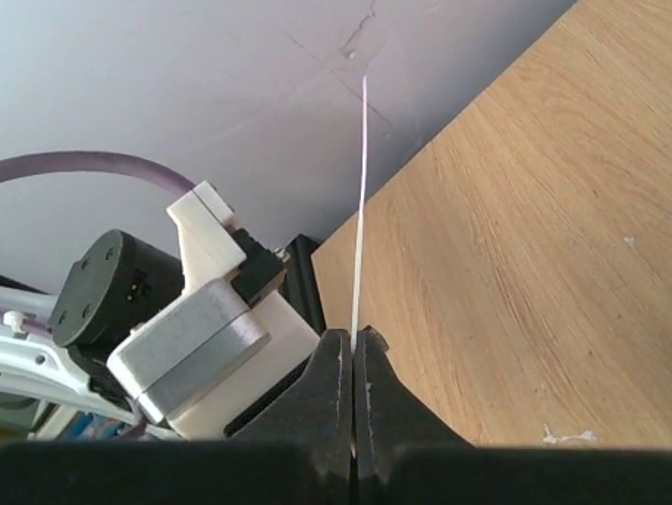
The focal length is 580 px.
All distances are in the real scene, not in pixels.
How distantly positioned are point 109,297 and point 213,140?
49.8 centimetres

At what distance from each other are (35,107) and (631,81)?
606 mm

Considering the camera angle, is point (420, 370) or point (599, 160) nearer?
point (599, 160)

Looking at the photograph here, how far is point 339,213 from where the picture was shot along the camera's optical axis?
0.819 metres

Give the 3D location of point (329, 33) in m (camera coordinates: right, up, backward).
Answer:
(-0.007, 0.244, -0.651)

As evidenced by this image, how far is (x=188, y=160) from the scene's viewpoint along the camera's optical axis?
0.723m

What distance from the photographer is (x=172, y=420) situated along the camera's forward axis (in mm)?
184

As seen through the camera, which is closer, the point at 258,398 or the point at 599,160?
the point at 258,398

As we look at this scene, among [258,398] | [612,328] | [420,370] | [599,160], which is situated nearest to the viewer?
[258,398]

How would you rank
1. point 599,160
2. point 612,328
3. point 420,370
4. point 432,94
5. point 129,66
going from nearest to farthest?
point 612,328, point 599,160, point 420,370, point 129,66, point 432,94

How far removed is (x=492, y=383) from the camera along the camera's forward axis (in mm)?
468

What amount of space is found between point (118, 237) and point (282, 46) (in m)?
0.453

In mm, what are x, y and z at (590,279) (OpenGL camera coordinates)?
(200, -21, -442)

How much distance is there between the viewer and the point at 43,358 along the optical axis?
0.337 meters

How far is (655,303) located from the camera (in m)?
0.393

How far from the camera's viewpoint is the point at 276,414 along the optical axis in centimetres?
8.9

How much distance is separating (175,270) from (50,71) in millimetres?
468

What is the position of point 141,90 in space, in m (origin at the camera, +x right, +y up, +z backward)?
(-0.214, 0.179, -0.657)

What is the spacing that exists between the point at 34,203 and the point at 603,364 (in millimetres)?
659

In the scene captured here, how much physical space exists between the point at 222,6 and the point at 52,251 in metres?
0.392

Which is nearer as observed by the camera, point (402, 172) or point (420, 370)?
point (420, 370)

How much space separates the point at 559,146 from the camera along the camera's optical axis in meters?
0.530

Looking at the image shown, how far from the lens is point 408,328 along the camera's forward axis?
0.577m
